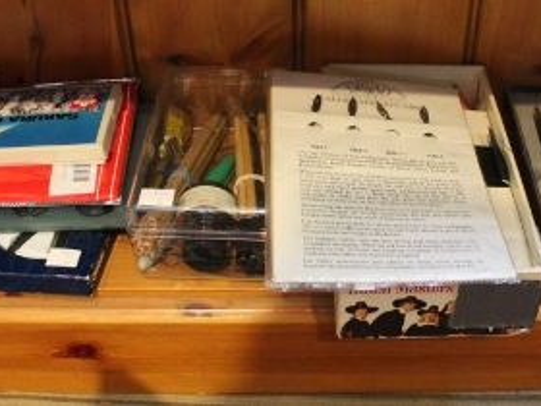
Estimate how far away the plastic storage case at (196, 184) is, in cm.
82.5
